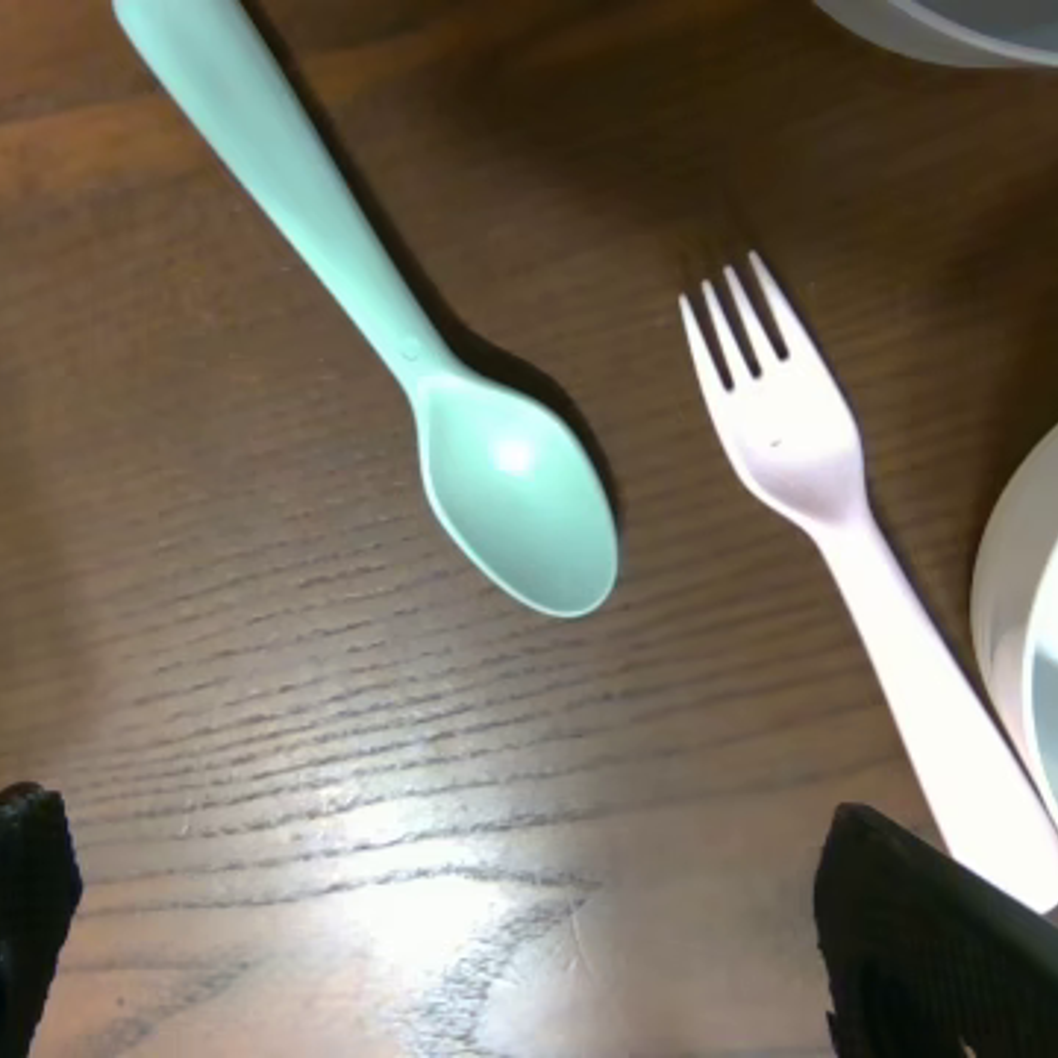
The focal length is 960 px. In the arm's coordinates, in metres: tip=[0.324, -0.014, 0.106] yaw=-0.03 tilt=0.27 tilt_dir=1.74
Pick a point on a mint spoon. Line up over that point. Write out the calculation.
Mint spoon: pixel (509, 474)
Going straight down, the gripper lands at: (464, 594)
Error right in the image: about 0.010 m
Error up in the image: about 0.027 m
Image right, in the arm's axes = (cos(yaw), sin(yaw)) = (cos(-0.03), sin(-0.03)) = (1.000, -0.030)
Image up, in the arm's axes = (-sin(yaw), cos(yaw)) = (0.030, 1.000)
Move = error right * image right + error up * image up = 0.010 * (1.000, -0.030) + 0.027 * (0.030, 1.000) = (0.011, 0.027) m
New position = tip + move = (0.324, -0.014) + (0.011, 0.027) = (0.335, 0.013) m
Length of the move = sqrt(0.011^2 + 0.027^2) = 0.029 m
Lined up before the move (within 0.02 m)? 0.029 >= 0.02, so no
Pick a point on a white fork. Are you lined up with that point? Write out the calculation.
White fork: pixel (777, 407)
Going straight down, the gripper lands at: (464, 594)
Error right in the image: about 0.065 m
Error up in the image: about 0.042 m
Image right, in the arm's axes = (cos(yaw), sin(yaw)) = (cos(-0.03), sin(-0.03)) = (1.000, -0.030)
Image up, in the arm's axes = (-sin(yaw), cos(yaw)) = (0.030, 1.000)
Move = error right * image right + error up * image up = 0.065 * (1.000, -0.030) + 0.042 * (0.030, 1.000) = (0.066, 0.040) m
New position = tip + move = (0.324, -0.014) + (0.066, 0.040) = (0.390, 0.026) m
Length of the move = sqrt(0.066^2 + 0.040^2) = 0.077 m
Lined up (within 0.02 m)? 0.077 >= 0.02, so no
